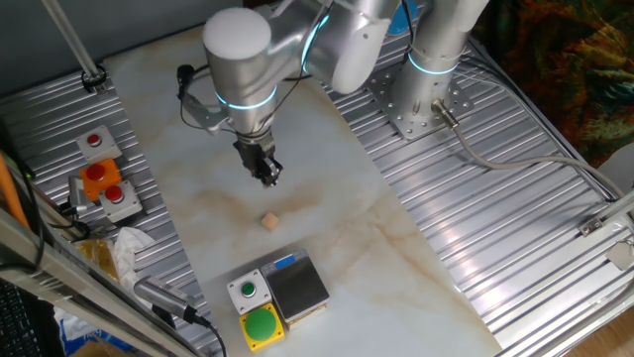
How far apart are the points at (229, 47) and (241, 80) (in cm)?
6.7
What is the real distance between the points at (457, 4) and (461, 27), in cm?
7.4
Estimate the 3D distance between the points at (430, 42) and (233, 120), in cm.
50.6
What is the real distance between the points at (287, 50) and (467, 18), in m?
0.46
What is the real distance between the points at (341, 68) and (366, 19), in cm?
7.6
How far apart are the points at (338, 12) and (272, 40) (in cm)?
10.2
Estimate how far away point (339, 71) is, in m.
0.67
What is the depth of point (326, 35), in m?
0.67
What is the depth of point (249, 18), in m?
0.60
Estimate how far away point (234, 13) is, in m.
0.60
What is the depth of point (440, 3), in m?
0.92
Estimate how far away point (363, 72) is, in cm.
69.0
